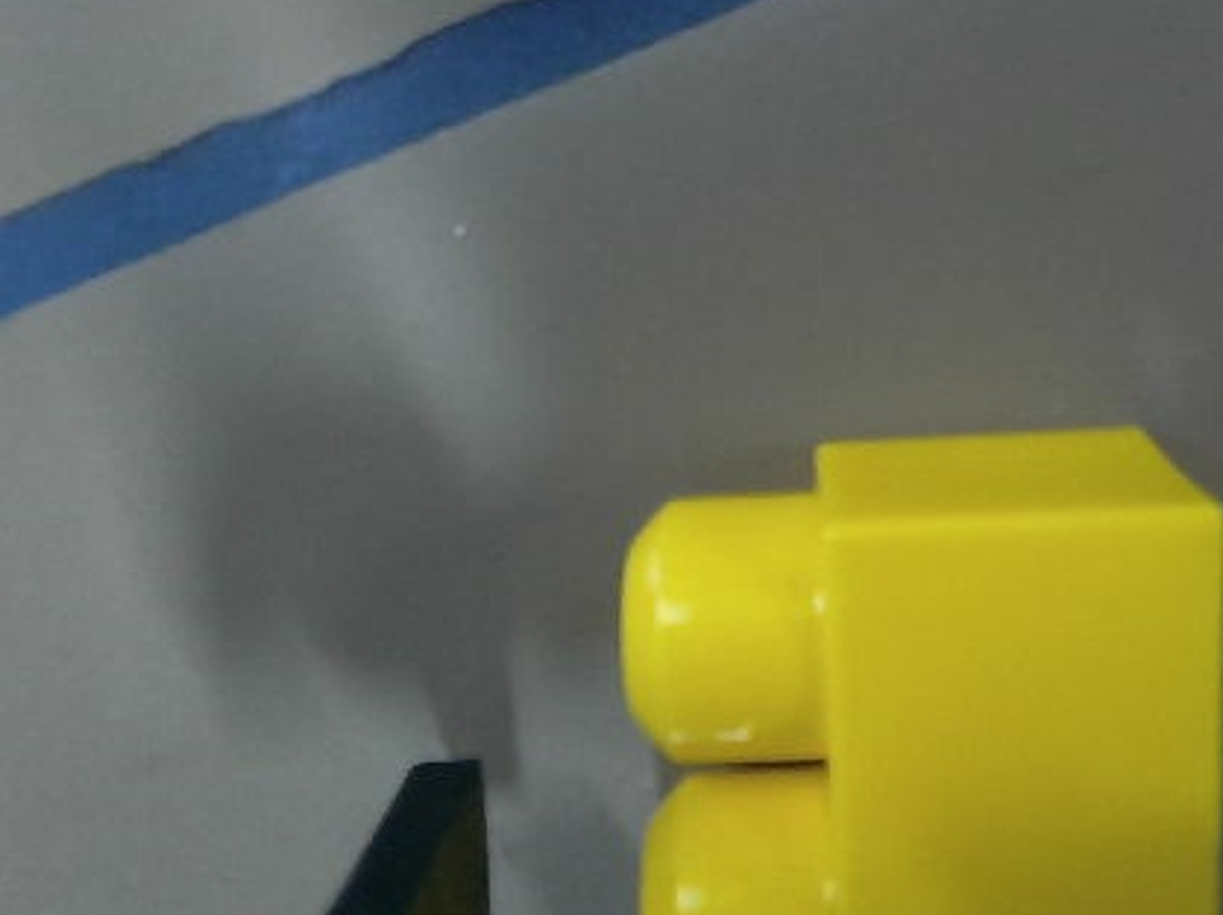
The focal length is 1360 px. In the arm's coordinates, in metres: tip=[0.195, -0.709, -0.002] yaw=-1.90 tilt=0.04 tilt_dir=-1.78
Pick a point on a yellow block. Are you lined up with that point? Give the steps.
Yellow block: at (975, 629)
Spot straight below the gripper: (908, 783)
Gap right in the picture: about 0.004 m
Gap up in the picture: about 0.029 m
Picture right, in the arm's axes = (cos(yaw), sin(yaw)) = (cos(-1.90), sin(-1.90)) = (-0.323, -0.946)
Picture up, in the arm's axes = (-sin(yaw), cos(yaw)) = (0.946, -0.323)
Move = gap right * picture right + gap up * picture up = 0.004 * (-0.323, -0.946) + 0.029 * (0.946, -0.323) = (0.026, -0.013) m
Goal = tip + move = (0.195, -0.709) + (0.026, -0.013) = (0.221, -0.722) m
Length of the move = sqrt(0.026^2 + (-0.013)^2) = 0.029 m
Lined up (within 0.02 m)? 0.029 >= 0.02, so no
